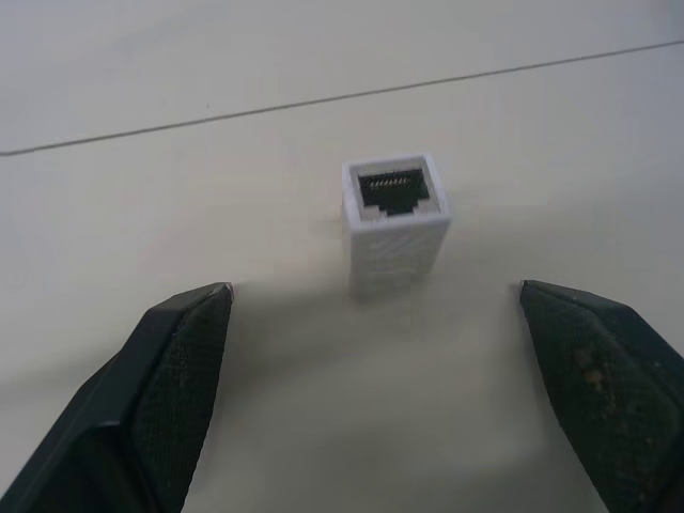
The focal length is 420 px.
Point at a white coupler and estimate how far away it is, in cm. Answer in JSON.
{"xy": [394, 221], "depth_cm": 8.3}
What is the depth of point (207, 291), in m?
0.091
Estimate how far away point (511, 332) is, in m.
0.104
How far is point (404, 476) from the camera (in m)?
0.089
